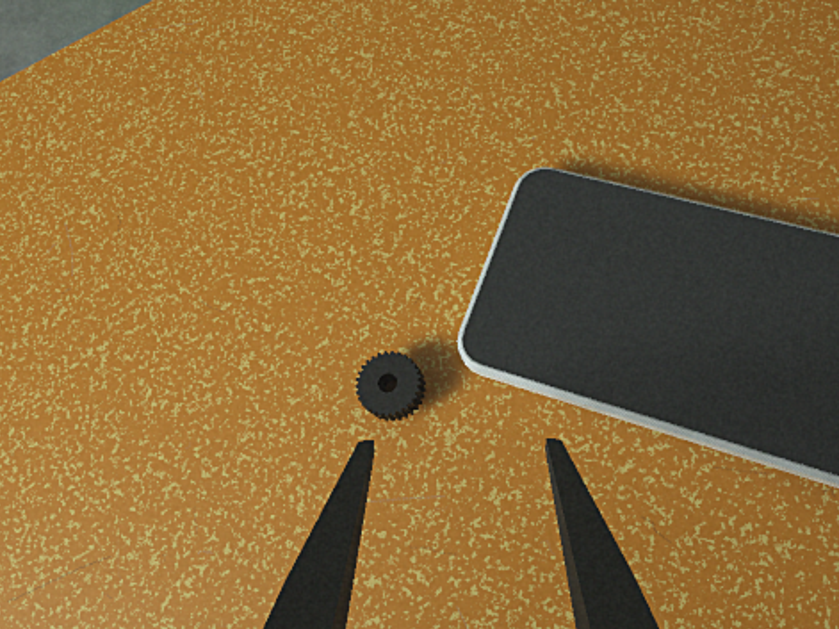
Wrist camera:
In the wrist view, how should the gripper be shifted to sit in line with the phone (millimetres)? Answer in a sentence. To line the gripper up with the phone, it should move 91 millimetres right and 14 millimetres up.
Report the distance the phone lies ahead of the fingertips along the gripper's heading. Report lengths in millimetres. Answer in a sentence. The axial distance from the jaws to the phone is 34 millimetres.
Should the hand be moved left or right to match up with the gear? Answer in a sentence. In the photo, the gear is found to the left of the gripper.
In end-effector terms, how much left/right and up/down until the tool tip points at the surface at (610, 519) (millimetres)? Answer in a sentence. Aiming the tool tip at the surface at (610, 519) without moving forward requires 44 millimetres right and 33 millimetres down.
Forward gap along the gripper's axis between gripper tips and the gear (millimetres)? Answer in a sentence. The fingertips would come level with the gear after a forward move of 42 millimetres.
